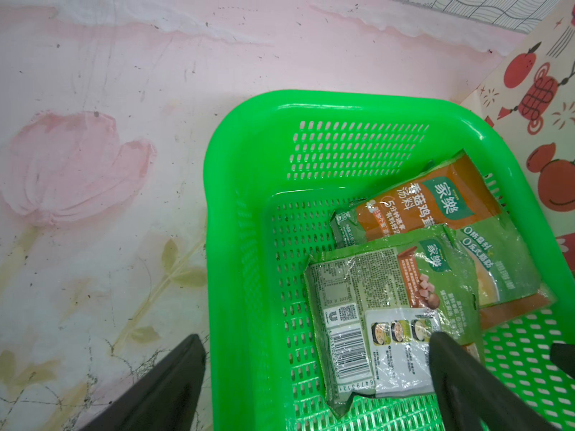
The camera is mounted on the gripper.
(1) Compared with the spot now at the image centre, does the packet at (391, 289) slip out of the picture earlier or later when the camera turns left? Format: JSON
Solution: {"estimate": "earlier"}
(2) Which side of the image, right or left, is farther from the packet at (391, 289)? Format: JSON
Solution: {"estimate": "left"}
